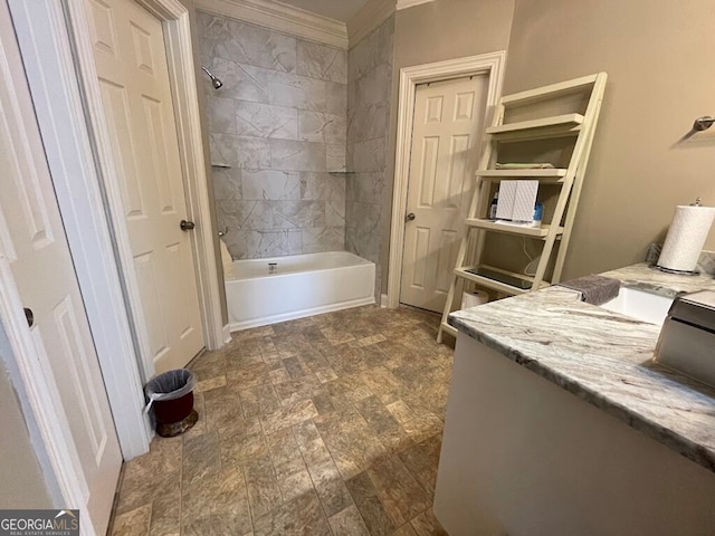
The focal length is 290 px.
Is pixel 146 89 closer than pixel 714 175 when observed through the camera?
No

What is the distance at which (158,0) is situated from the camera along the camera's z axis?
135 centimetres

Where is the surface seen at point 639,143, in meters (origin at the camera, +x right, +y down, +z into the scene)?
(1.33, -0.59, 1.39)

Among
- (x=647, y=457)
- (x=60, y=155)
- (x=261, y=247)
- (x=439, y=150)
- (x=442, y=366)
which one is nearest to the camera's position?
(x=647, y=457)

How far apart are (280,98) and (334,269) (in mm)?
1666

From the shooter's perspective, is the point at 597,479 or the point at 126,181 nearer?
the point at 597,479

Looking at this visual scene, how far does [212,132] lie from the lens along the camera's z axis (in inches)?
99.6

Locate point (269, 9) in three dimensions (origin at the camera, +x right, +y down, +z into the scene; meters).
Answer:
(-0.72, -2.14, 2.42)

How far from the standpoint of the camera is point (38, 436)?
54 cm

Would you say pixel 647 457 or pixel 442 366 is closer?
pixel 647 457

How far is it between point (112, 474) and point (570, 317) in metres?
1.59

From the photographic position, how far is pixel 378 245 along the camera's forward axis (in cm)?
271

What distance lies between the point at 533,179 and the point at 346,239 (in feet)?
6.43

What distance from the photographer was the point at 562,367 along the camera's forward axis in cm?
51

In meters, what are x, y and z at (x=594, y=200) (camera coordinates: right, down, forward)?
(1.27, -0.36, 1.58)

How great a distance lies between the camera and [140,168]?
139 cm

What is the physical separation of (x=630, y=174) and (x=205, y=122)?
2.30m

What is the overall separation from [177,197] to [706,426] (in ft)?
6.67

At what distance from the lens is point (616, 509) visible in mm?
466

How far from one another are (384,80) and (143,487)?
2858 mm

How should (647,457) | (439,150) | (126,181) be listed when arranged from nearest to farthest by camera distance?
1. (647,457)
2. (126,181)
3. (439,150)

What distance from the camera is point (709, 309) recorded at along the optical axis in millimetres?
446

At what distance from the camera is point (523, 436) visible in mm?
602
